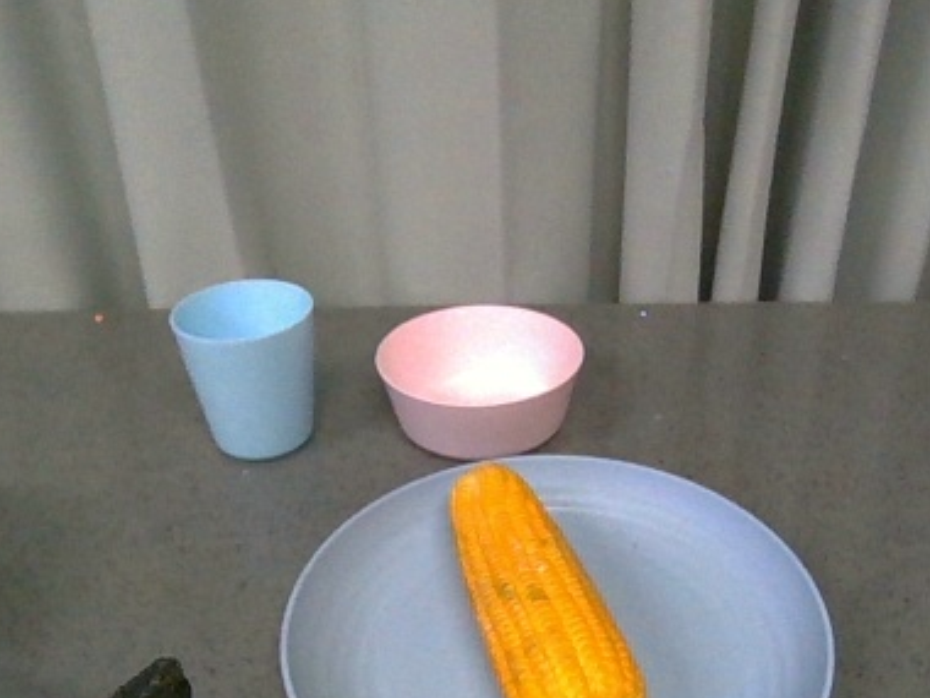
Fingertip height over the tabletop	231 millimeters
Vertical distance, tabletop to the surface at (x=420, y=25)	196 millimeters
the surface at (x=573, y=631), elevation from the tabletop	49 millimeters
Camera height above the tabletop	305 millimeters
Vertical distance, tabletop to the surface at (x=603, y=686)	44 millimeters
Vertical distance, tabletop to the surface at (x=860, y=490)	0 millimeters
